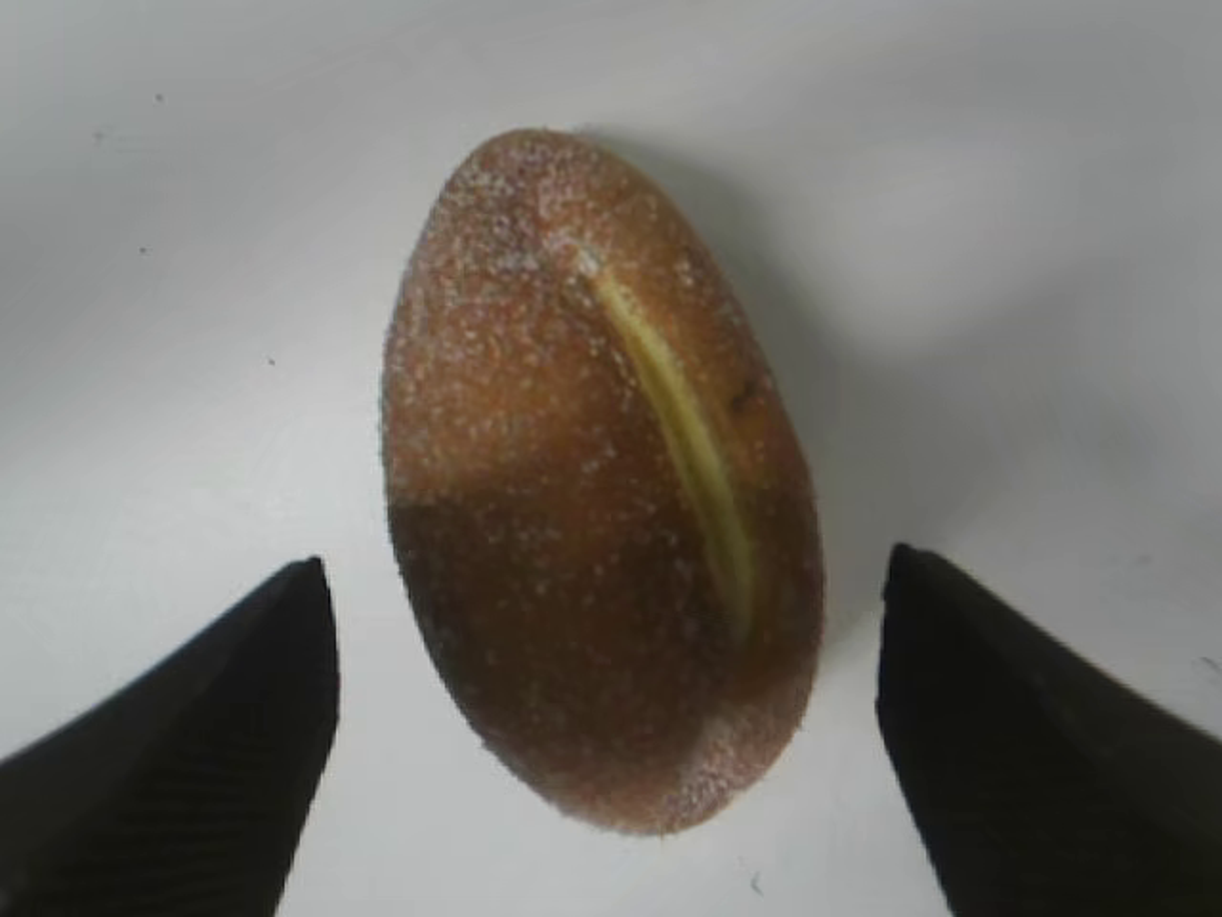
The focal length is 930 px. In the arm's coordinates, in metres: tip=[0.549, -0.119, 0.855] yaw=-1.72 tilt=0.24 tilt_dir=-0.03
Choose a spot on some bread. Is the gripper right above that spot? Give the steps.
Bread: pixel (600, 505)
Going straight down, the gripper lands at: (606, 612)
Offset right in the picture ≈ -0.001 m
Offset up in the picture ≈ 0.014 m
Picture right, in the arm's axes = (cos(yaw), sin(yaw)) = (cos(-1.72), sin(-1.72)) = (-0.149, -0.989)
Picture up, in the arm's axes = (-sin(yaw), cos(yaw)) = (0.989, -0.149)
Move = offset right · picture right + offset up · picture up = -0.001 · (-0.149, -0.989) + 0.014 · (0.989, -0.149) = (0.014, -0.001) m
New position = tip + move = (0.549, -0.119) + (0.014, -0.001) = (0.563, -0.120) m
Distance to move = √(0.014² + (-0.001)²) = 0.014 m
Lined up (within 0.02 m)? 0.014 < 0.02, so yes
